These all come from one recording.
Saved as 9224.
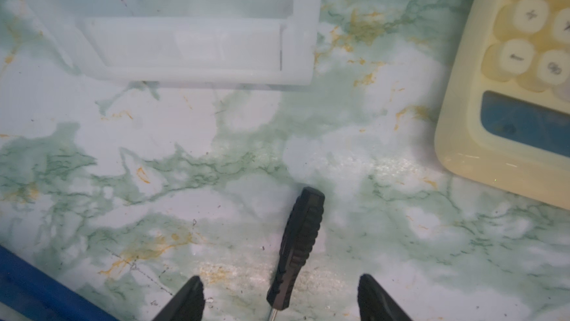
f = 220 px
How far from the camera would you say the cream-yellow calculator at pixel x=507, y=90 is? In this image, the depth of the cream-yellow calculator at pixel x=507, y=90 is roughly 4.4 in.
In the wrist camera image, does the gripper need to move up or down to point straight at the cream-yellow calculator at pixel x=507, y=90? The gripper, to aim squarely at the cream-yellow calculator at pixel x=507, y=90, must move in the image up.
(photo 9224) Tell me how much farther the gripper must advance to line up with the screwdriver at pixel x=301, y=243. Only counting the approach direction, the screwdriver at pixel x=301, y=243 is forward of the fingertip plane by 1.4 in.
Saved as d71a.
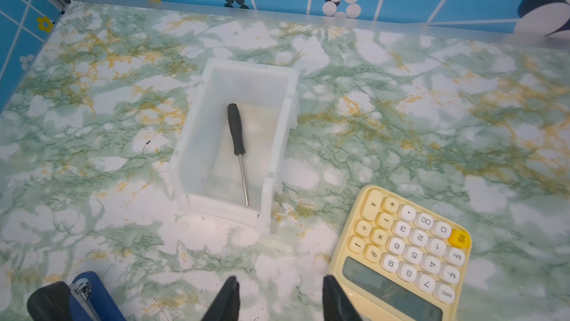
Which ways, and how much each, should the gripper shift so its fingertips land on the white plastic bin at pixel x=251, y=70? My fingers reach the white plastic bin at pixel x=251, y=70 once I move 1.0 in left, 2.4 in up and 8.9 in forward.
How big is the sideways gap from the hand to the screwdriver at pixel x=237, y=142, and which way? Seen from the wrist camera, the screwdriver at pixel x=237, y=142 is offset from the fingertips by 1.9 in left.
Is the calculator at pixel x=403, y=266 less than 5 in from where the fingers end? no
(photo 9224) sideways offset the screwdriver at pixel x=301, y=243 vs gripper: The side offset from the fingertips to the screwdriver at pixel x=301, y=243 works out to 0.7 in right.
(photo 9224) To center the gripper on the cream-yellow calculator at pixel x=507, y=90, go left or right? To line up with the cream-yellow calculator at pixel x=507, y=90, the gripper must shift right.
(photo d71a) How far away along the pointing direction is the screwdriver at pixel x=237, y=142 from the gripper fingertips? The fingertips would draw even with the screwdriver at pixel x=237, y=142 after a forward move of 9.1 in.
